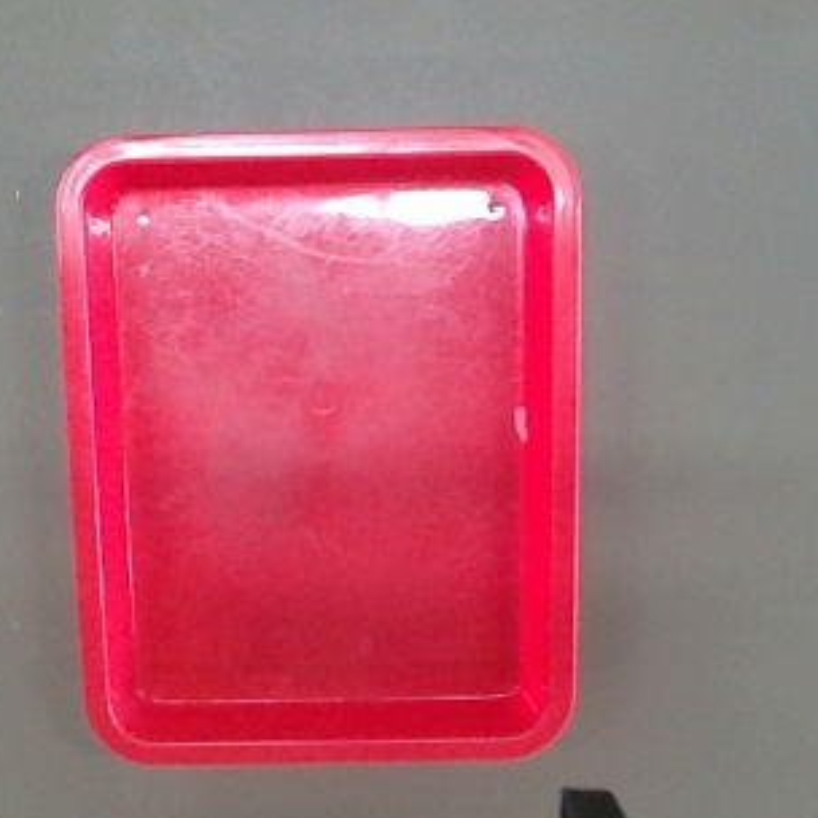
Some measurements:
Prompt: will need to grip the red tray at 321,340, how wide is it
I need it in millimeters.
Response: 267 millimeters

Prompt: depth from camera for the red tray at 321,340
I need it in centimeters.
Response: 56.5 centimeters

